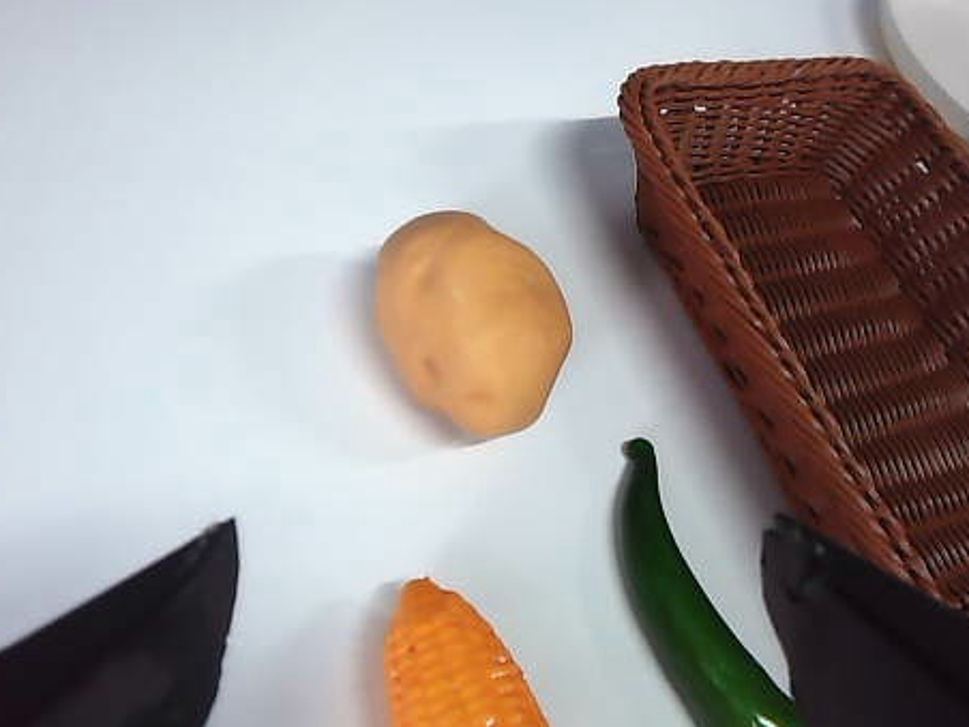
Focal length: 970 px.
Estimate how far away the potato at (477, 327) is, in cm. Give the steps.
True size ≈ 7.4 cm
Opposite edges: (377, 269), (555, 372)
Size in pixels = √((555 − 377)² + (372 − 269)²) = 206 px
Depth = focal length × true size ÷ size in pixels = 970 × 7.4 ÷ 206 = 34.8 cm
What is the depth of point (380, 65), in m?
0.472
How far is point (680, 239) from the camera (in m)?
0.414
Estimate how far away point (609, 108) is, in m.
0.517
